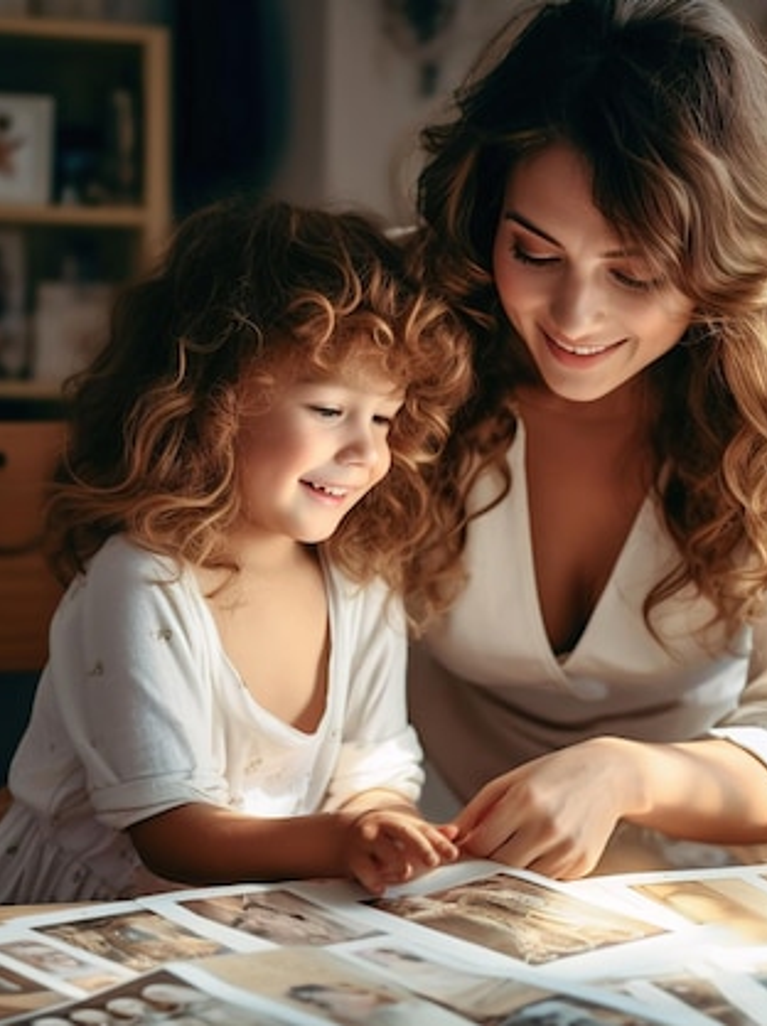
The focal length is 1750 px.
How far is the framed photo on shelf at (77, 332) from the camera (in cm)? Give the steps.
Edges: (59, 280), (59, 385)
Real size: about 21.5 cm
Size in the image = 385 - 280 = 105 px
Depth = focal length * real size / size in the image = 1750 * 21.5 / 105 = 358.3 cm
